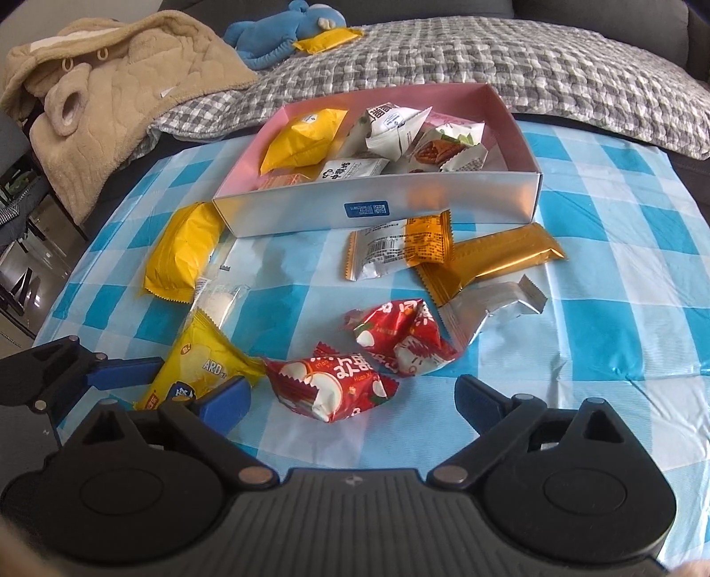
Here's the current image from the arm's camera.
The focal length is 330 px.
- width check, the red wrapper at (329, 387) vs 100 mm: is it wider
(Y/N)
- N.
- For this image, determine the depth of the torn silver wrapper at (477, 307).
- Around 167 mm.
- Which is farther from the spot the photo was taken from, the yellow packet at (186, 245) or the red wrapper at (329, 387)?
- The yellow packet lies farther out.
